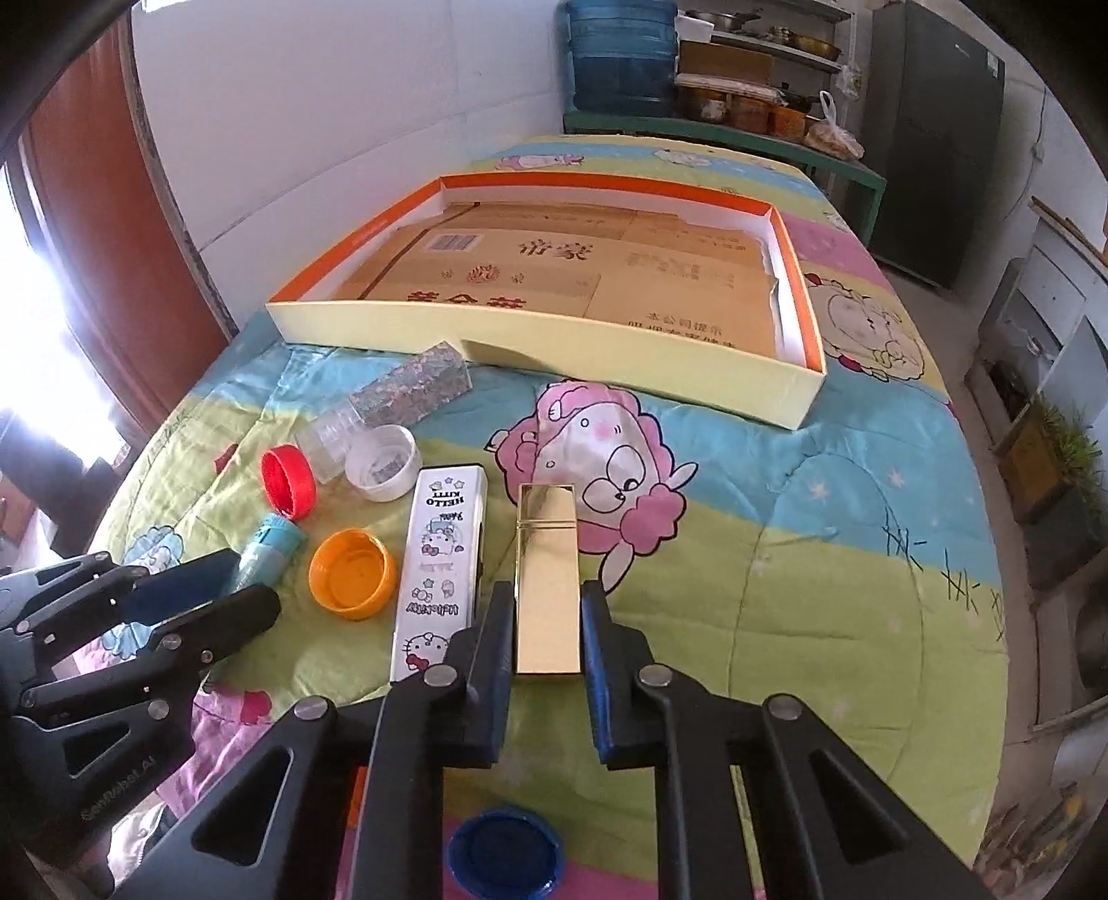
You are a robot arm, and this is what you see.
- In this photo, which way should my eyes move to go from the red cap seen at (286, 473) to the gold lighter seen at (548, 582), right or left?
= right
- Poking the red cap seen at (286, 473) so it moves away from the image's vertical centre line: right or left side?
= right
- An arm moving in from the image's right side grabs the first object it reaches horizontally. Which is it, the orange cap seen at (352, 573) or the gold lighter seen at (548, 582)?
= the gold lighter
